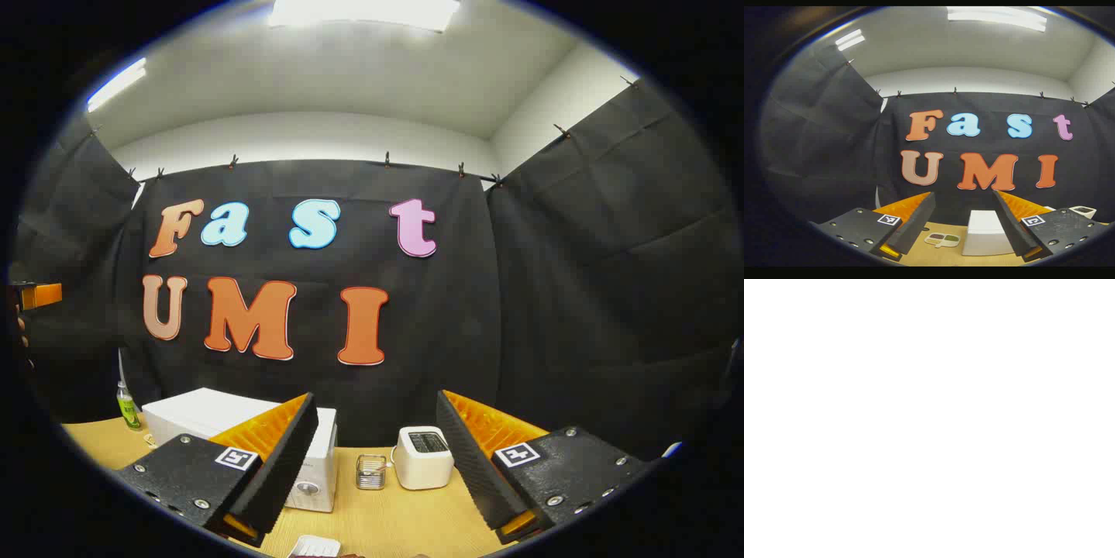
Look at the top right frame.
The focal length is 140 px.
nearer of the surface at 1037,219 and the surface at 1048,159: the surface at 1037,219
the surface at 913,131 distance from lens: 75.9 cm
lens-to-surface at 908,219 distance: 8.2 cm
point-to-point distance the surface at 1048,159–the surface at 1037,219: 69.7 cm
camera depth of the surface at 958,132: 67.7 cm
depth at the surface at 1027,215: 6.3 cm
